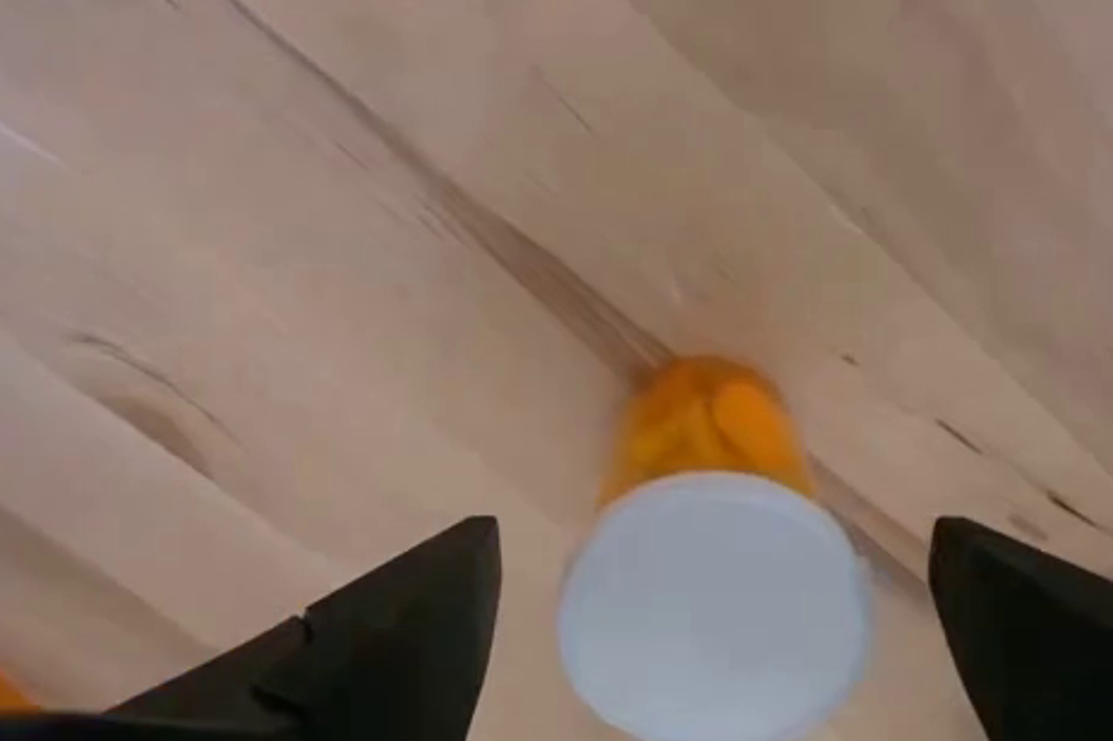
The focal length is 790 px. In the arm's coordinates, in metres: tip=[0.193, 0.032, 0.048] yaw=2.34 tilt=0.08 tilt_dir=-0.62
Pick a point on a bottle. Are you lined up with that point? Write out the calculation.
Bottle: at (713, 593)
Going straight down, the gripper lands at: (725, 545)
Error right in the image: about -0.001 m
Error up in the image: about -0.007 m
Image right, in the arm's axes = (cos(yaw), sin(yaw)) = (cos(2.34), sin(2.34)) = (-0.696, 0.718)
Image up, in the arm's axes = (-sin(yaw), cos(yaw)) = (-0.718, -0.696)
Move = error right * image right + error up * image up = -0.001 * (-0.696, 0.718) + (-0.007) * (-0.718, -0.696) = (0.006, 0.004) m
Target = tip + move = (0.193, 0.032) + (0.006, 0.004) = (0.199, 0.036) m
Distance to move = sqrt(0.006^2 + 0.004^2) = 0.007 m
Lined up (within 0.02 m)? 0.007 < 0.02, so yes
